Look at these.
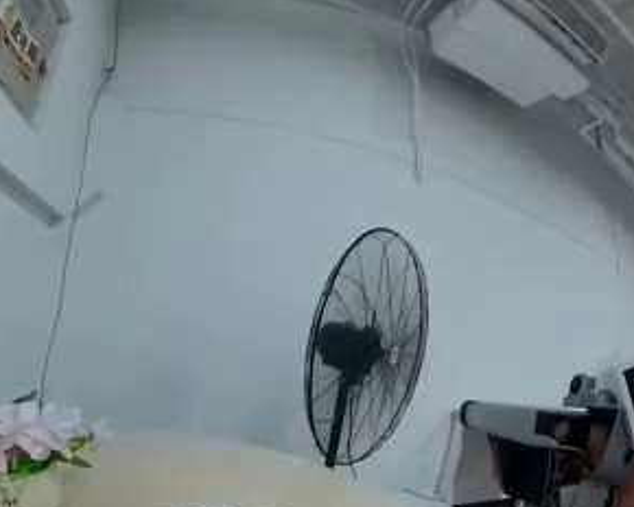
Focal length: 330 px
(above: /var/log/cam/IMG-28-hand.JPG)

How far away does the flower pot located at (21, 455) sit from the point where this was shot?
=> About 0.26 m.
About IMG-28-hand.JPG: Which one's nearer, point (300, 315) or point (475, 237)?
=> Point (300, 315).
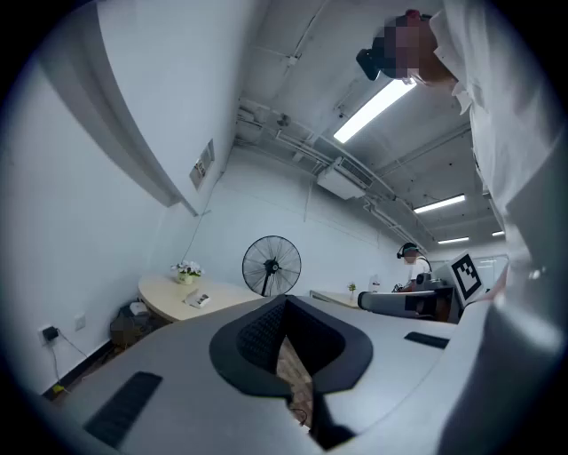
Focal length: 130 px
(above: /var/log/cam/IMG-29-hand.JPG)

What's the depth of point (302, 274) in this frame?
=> About 2.44 m.
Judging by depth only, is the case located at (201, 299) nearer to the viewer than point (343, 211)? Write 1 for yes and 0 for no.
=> 1
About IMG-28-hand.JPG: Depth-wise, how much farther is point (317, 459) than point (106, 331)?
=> About 0.27 m.
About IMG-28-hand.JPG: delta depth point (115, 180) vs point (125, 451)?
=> About 0.88 m.
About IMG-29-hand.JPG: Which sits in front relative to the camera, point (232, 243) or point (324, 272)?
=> Point (232, 243).
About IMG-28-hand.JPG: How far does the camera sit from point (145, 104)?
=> About 1.57 m.
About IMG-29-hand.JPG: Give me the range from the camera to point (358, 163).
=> About 2.05 m.
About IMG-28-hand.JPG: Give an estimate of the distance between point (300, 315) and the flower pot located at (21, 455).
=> About 1.44 m.
